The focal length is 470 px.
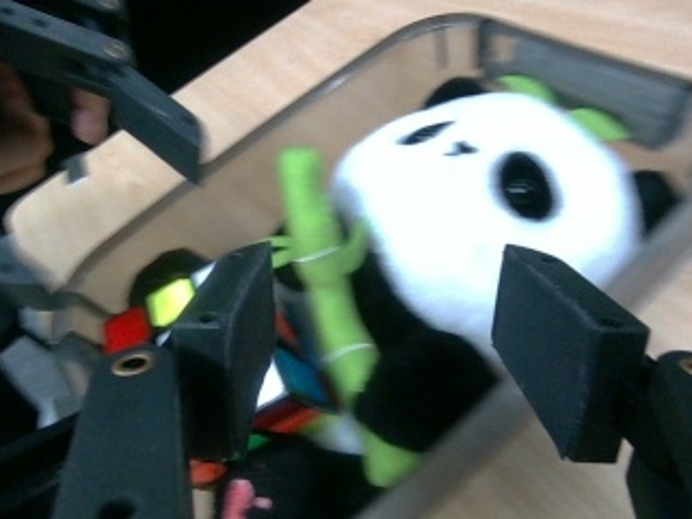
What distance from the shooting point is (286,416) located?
0.150m

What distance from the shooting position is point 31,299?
0.339 feet

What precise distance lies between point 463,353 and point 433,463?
0.041 meters

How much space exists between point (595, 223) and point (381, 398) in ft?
0.311

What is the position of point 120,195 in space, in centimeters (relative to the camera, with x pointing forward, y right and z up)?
(43.9, -21.4, 6.0)

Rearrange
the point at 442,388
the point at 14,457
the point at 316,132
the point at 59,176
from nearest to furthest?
the point at 14,457 → the point at 442,388 → the point at 316,132 → the point at 59,176

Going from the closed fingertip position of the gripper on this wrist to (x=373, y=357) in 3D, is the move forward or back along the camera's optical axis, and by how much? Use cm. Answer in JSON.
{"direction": "forward", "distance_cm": 5.0}

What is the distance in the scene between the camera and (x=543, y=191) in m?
0.167

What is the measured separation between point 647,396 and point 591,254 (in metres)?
0.102

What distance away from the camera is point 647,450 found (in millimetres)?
68

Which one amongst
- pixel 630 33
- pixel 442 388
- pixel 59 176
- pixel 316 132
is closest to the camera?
pixel 442 388

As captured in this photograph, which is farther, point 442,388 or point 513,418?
point 442,388

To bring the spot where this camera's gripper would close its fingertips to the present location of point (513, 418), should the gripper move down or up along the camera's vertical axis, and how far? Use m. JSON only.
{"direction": "down", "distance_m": 0.035}

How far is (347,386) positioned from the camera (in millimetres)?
159

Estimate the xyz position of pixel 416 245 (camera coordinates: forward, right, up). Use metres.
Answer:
(0.167, 0.025, 0.005)

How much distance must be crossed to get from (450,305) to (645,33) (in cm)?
34.8

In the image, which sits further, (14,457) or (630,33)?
(630,33)

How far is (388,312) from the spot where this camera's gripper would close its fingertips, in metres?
0.063

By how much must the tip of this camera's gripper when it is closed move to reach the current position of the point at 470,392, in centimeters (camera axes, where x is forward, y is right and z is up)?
(3.7, 3.2, -3.4)

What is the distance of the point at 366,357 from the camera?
0.162 meters

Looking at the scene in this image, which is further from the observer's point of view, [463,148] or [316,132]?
[316,132]

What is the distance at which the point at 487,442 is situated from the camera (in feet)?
0.433

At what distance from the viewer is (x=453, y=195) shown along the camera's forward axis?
0.168m

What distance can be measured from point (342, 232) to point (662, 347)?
181mm

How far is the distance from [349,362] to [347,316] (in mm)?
17

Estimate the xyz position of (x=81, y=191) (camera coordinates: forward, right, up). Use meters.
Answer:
(0.461, -0.264, 0.068)

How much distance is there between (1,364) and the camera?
44.5cm
